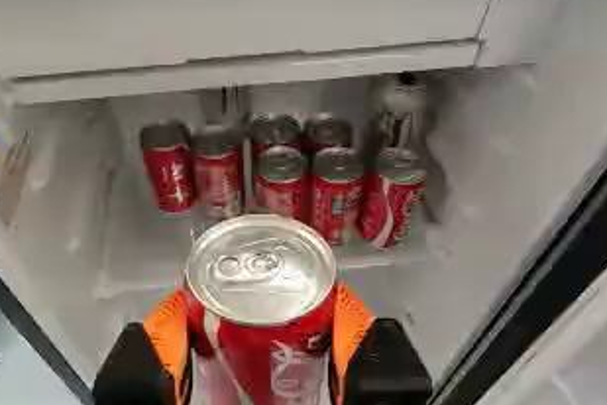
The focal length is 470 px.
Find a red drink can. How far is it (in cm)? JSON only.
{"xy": [262, 274], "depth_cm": 14.4}
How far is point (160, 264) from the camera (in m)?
0.519
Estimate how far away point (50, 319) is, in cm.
39.6
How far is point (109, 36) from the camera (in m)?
0.296
